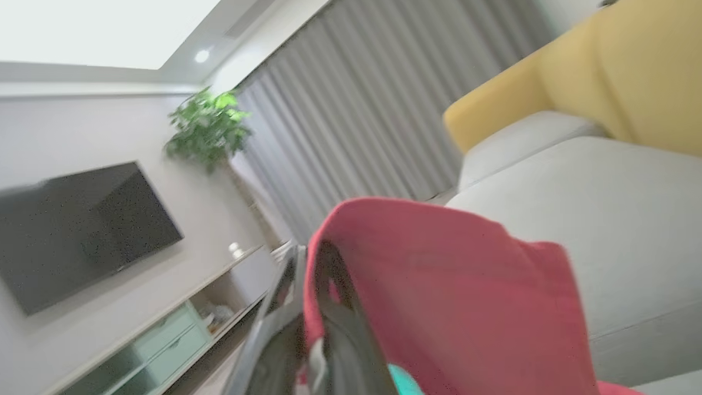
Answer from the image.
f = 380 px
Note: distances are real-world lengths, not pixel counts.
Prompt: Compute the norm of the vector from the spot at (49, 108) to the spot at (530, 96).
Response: About 3.14 m

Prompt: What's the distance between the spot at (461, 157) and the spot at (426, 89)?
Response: About 0.67 m

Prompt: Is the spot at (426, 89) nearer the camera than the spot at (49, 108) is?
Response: No

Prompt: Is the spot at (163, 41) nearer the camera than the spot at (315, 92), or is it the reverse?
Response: The spot at (163, 41)

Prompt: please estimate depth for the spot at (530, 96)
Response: About 2.45 m

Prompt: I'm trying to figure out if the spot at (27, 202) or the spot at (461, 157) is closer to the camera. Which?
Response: The spot at (27, 202)

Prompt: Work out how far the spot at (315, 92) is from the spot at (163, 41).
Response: About 1.41 m

